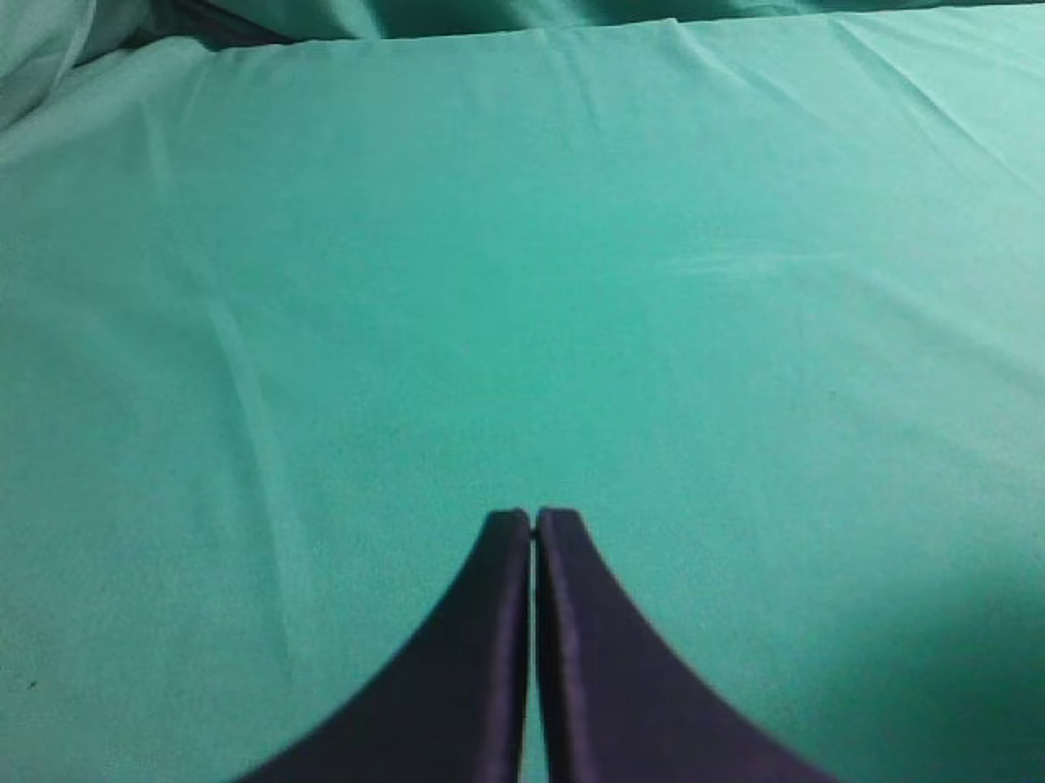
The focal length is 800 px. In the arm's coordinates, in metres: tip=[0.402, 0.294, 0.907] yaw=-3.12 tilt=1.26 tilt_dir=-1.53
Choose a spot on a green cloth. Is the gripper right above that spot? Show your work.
Green cloth: at (490, 278)
Spot straight below the gripper: below the picture
Offset right in the picture ≈ -0.025 m
Offset up in the picture ≈ 0.253 m
Picture right, in the arm's axes = (cos(yaw), sin(yaw)) = (cos(-3.12), sin(-3.12)) = (-1.000, -0.022)
Picture up, in the arm's axes = (-sin(yaw), cos(yaw)) = (0.022, -1.000)
Move = offset right × picture right + offset up × picture up = -0.025 × (-1.000, -0.022) + 0.253 × (0.022, -1.000) = (0.031, -0.252) m
Target = tip + move = (0.402, 0.294) + (0.031, -0.252) = (0.433, 0.042) m
Distance to move = √(0.031² + (-0.252)²) = 0.254 m
Lined up (within 0.02 m)? 0.254 ≥ 0.02, so no
